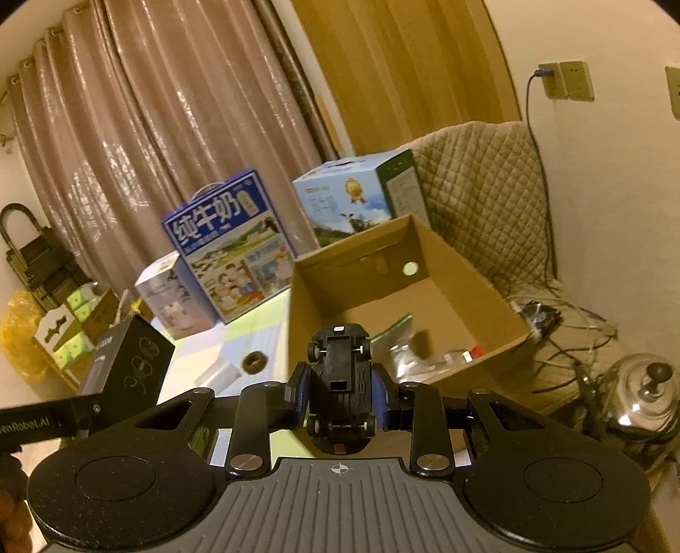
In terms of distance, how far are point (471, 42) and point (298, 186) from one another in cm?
61.5

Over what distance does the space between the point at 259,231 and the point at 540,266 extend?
795mm

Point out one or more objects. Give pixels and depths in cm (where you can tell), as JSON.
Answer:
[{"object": "open cardboard box", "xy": [468, 293]}, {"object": "small black toy car", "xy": [340, 374], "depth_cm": 13.4}]

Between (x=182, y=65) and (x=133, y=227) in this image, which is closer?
(x=182, y=65)

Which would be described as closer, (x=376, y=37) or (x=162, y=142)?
(x=376, y=37)

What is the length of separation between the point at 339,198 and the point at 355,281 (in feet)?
0.698

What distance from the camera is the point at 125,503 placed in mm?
38

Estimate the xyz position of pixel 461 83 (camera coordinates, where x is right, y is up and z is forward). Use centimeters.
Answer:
(31.9, 54.7, 64.7)

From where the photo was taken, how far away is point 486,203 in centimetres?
75.1

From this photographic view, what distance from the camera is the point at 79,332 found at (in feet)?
3.374

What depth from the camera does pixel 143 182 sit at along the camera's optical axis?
4.753 ft

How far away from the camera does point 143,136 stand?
50.44 inches

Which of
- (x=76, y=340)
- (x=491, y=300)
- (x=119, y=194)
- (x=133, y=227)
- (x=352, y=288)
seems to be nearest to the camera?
(x=491, y=300)

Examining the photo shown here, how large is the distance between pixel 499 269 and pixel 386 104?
21.45 inches

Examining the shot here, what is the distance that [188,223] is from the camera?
58.9 cm

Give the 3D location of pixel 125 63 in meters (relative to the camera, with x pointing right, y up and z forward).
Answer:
(-1.124, 1.224, 1.057)

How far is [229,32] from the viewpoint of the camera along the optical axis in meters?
1.110

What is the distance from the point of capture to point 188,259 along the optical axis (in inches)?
24.23
